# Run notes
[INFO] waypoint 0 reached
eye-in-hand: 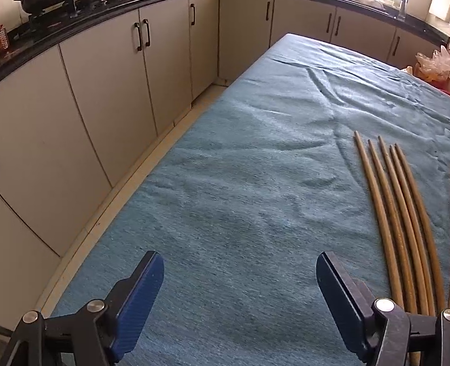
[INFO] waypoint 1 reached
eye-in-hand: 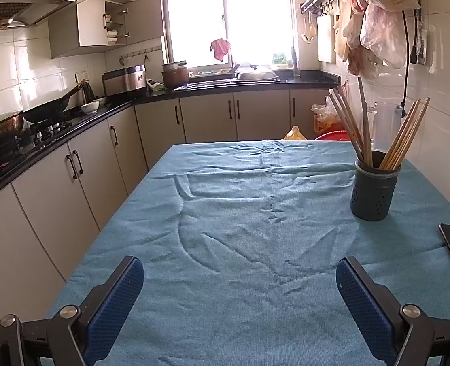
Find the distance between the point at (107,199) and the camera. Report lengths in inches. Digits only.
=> 53.7
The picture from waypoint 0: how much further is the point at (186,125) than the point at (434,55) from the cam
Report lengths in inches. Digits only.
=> 25.6
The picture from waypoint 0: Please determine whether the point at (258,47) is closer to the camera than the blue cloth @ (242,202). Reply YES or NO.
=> NO
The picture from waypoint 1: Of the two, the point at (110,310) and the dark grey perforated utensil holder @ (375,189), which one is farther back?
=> dark grey perforated utensil holder @ (375,189)
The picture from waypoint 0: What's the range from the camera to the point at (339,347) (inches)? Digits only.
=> 4.7
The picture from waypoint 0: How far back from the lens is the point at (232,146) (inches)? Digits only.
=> 9.2
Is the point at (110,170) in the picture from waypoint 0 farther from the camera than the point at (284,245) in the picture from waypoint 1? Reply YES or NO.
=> YES
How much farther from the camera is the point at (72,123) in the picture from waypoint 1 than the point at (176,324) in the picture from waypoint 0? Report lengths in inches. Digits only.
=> 42.0
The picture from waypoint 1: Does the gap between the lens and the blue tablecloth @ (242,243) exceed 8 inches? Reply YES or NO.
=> YES
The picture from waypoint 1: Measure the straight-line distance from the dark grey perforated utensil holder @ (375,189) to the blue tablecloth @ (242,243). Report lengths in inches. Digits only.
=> 8.9
